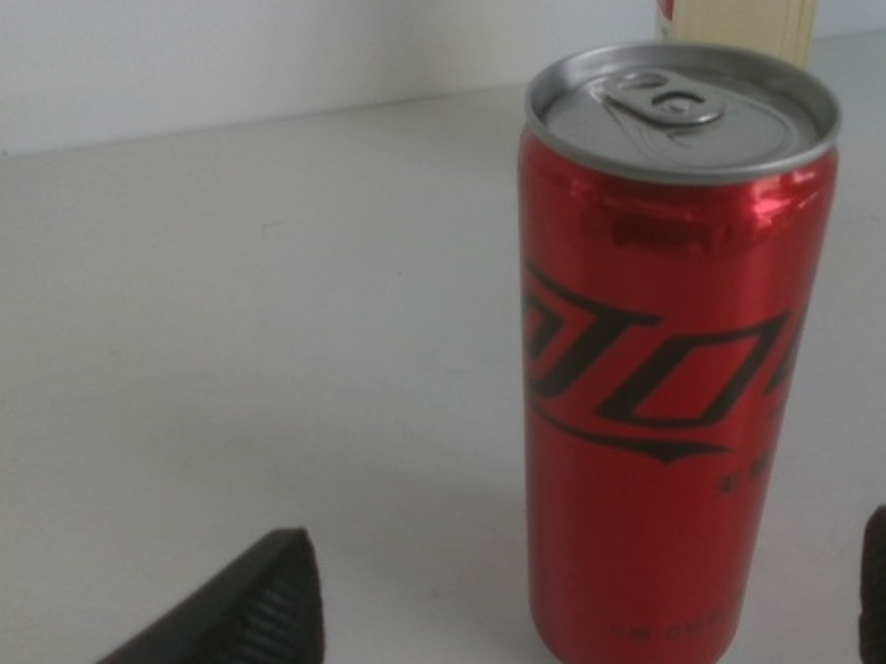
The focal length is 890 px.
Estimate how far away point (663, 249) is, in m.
0.135
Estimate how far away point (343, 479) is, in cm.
28.7
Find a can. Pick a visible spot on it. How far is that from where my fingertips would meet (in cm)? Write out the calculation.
Where the fingertips would meet: pixel (603, 574), depth ≈ 11.9 cm
Can: pixel (677, 161), depth ≈ 13.2 cm
Forward = object depth - fingertip depth = 13.2 - 11.9 = 1.3 cm
Right of the fingertips ≈ 1.1 cm
Down from the fingertips ≈ -5.8 cm
Total distance = √(forward² + right² + down²) = √(1.3² + 1.1² + (-5.8)²) = 6.0 cm
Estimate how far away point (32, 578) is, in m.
0.256
